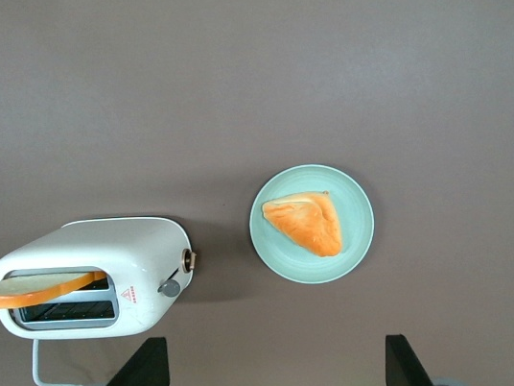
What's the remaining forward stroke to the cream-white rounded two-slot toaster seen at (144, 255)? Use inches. 12.9 inches
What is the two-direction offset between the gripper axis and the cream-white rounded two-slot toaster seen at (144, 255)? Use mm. 203 millimeters left, 55 millimeters down
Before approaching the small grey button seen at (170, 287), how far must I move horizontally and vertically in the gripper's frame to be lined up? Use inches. 6.7 inches left, 3.8 inches down
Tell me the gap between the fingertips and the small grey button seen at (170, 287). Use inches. 14.9 inches
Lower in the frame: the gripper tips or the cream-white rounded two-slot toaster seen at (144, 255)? the gripper tips
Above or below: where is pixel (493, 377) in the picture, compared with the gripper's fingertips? below
